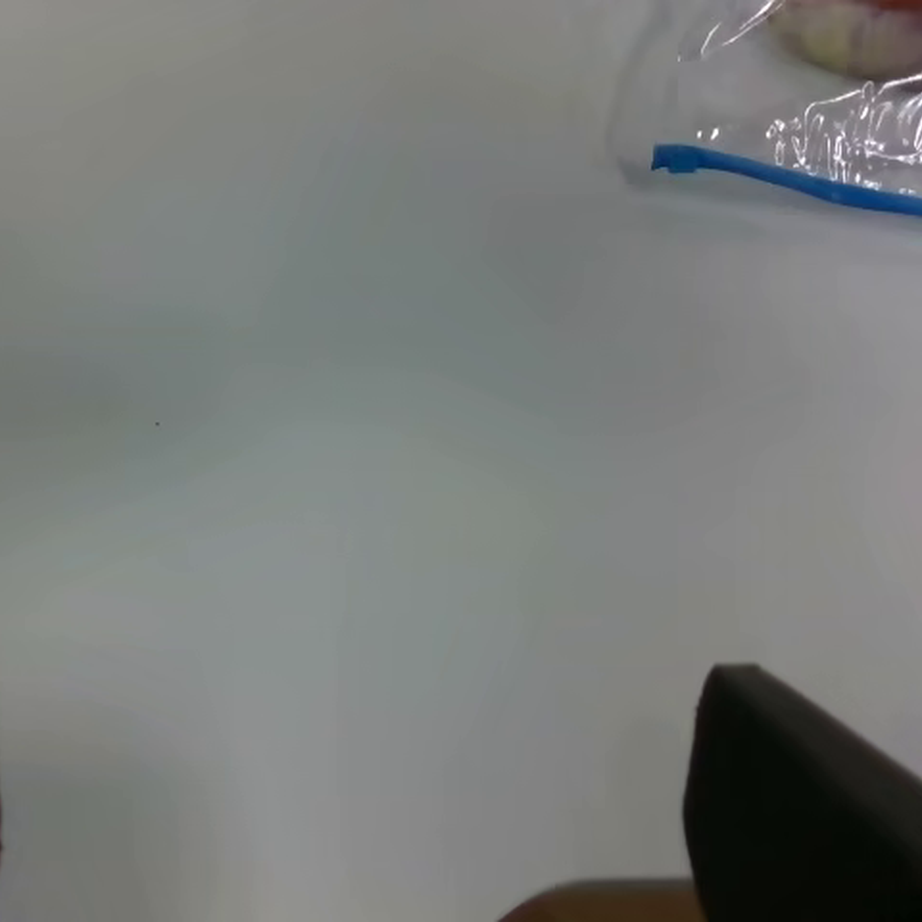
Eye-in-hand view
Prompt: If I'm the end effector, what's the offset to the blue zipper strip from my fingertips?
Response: right by 5.8 inches, then up by 0.1 inches, then forward by 15.5 inches

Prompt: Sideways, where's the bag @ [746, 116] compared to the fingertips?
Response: right by 7.0 inches

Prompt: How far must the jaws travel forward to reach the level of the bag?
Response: 16.0 inches

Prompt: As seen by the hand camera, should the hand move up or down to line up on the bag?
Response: up

